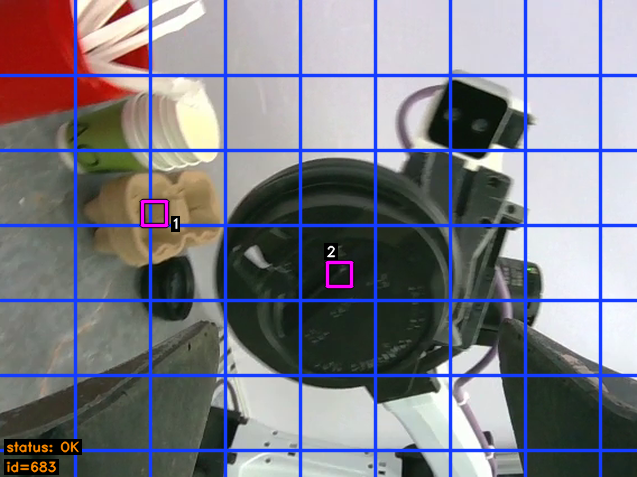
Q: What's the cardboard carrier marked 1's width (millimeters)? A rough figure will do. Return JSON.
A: {"answer_mm": 104}
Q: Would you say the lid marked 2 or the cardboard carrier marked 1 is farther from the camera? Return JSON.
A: {"answer": "cardboard carrier"}
